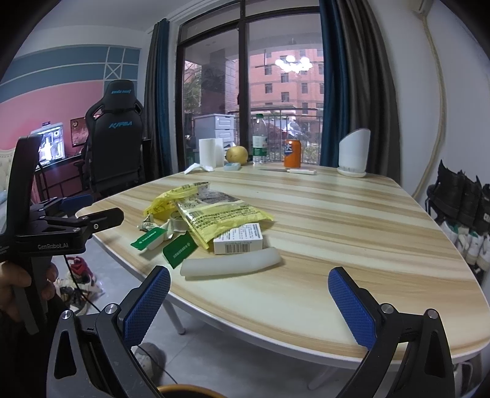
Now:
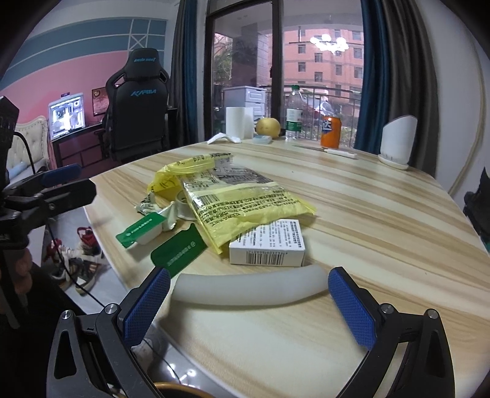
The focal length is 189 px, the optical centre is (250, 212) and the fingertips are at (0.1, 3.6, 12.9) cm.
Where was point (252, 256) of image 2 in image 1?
[228, 247]
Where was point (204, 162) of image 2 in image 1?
[190, 189]
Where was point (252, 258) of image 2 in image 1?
[229, 248]
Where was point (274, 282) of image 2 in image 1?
[244, 259]
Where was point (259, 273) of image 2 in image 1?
[234, 255]
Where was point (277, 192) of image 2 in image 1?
[243, 207]
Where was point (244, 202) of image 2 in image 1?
[220, 214]
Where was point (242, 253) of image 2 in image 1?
[222, 245]
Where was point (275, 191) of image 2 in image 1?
[242, 206]
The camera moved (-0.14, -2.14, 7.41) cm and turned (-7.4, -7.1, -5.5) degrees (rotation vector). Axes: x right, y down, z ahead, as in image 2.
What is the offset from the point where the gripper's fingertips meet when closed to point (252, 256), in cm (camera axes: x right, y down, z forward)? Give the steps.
In image 1: (228, 247)
Lens distortion: small
With the camera's turn undone = (228, 247) rotated by (7.4, 7.1, 5.5) degrees = (250, 221)
Shift in y = 221 - 256 = -35 px
Pixels from centre = 221 - 212 = 9 px
Depth = (focal length * move down - pixels from centre * move ahead) / shift = (189 * (-2.14) - 9 * 7.41) / (-35) = (-404.46 - 66.69) / (-35) = -471.15 / (-35) = 13.5 cm
Right of the camera = (x - centre x) * depth / focal length = (252 - 250) * 13.5 / 189 = 0.1 cm
Down from the camera = (y - centre y) * depth / focal length = (256 - 212) * 13.5 / 189 = 3.1 cm
From the fingertips = (right, down, depth) - fingertips = (0.1, 3.1, 13.5) - (0.1, 3.6, 12.9) = (0.0, -0.5, 0.6) cm
Would closing now pinch that exact spot? maybe
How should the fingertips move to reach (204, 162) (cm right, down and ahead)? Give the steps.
In image 1: (190, 189)
Lens distortion: small
With the camera's turn undone = (190, 189) rotated by (7.4, 7.1, 5.5) degrees = (217, 160)
Shift in x = 217 - 204 = 13 px
Pixels from centre = 217 - 250 = -33 px
Depth = (focal length * move right - pixels from centre * move ahead) / shift = (189 * (-0.14) - (-33) * 7.41) / 13 = (-26.46 - (-244.53)) / 13 = 218.07 / 13 = 16.8 cm
Right of the camera ~ -4.3 cm
Down from the camera ~ -4.7 cm
From the fingertips = (right, down, depth) - fingertips = (-4.3, -4.7, 16.8) - (0.1, 3.6, 12.9) = (-4.4, -8.3, 3.9) cm
Would closing now pinch that exact spot? no
